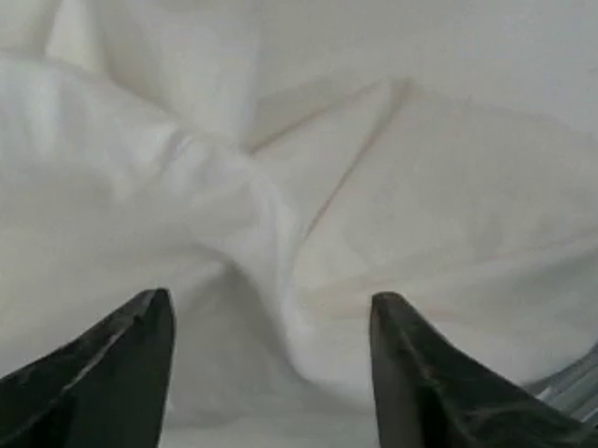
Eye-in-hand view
- How far into the scene is the surface at (245, 392), counting from the camera, in cm?
- around 24.4 cm
- The surface at (420, 394) — depth, in cm?
- around 9.0 cm
- Which is nearer to us in this shot, the surface at (522, 62) or the surface at (26, 339)?
- the surface at (26, 339)
- Give me the difference in range between the surface at (423, 224) and the surface at (150, 352), the first being farther. Answer in cm.
- around 16.0 cm
- Is the surface at (425, 44) more than 20 cm from where the picture was taken? Write 1 for yes and 0 for no.
- 1
- Report the point-to-point distance between the surface at (423, 224) and the surface at (425, 44). Answer in cm.
- around 11.1 cm
- Give the 3D distance separating the surface at (26, 339) and the surface at (522, 62). Answer in cm.
- around 28.7 cm
- Measure how far the surface at (150, 352) and the surface at (245, 392) are from each other. Answer in cm.
- around 12.0 cm
